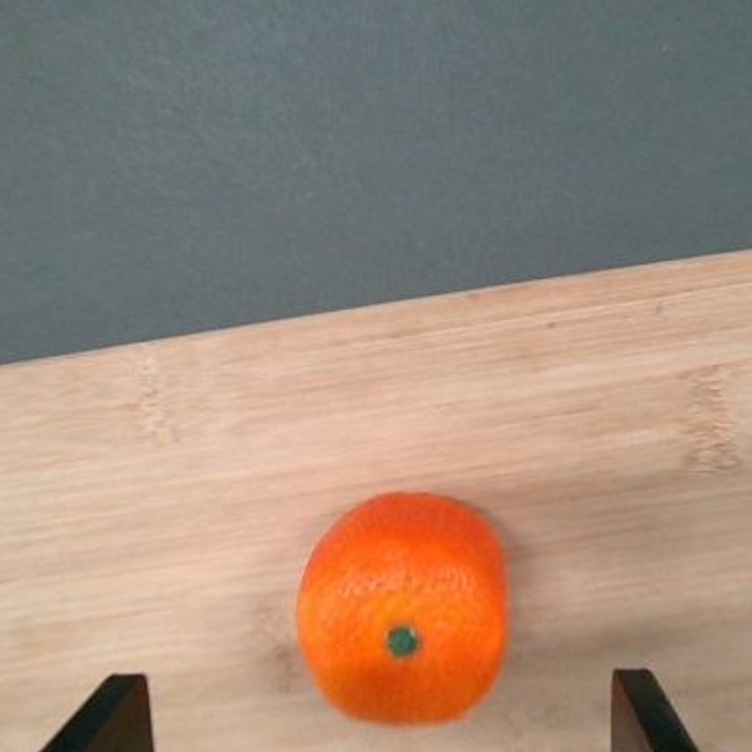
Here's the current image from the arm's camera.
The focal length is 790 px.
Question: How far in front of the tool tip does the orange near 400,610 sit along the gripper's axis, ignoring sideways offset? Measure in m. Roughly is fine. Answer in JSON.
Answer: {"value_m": 0.06}

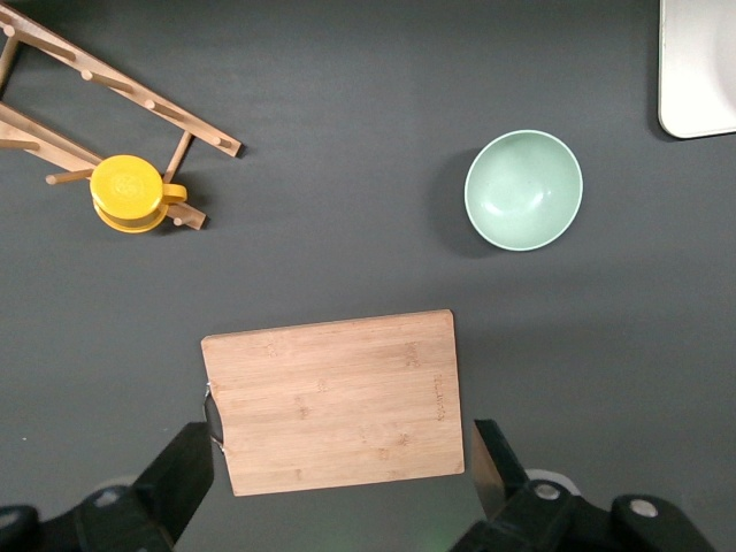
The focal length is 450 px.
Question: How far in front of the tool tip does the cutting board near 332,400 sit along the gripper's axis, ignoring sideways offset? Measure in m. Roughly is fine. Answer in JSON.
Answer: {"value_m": 0.42}

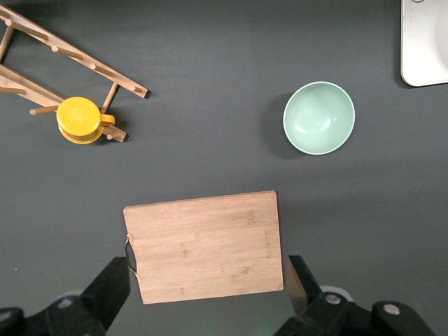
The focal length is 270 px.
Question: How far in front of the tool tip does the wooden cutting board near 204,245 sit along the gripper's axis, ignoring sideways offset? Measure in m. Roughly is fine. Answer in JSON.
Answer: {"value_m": 0.42}

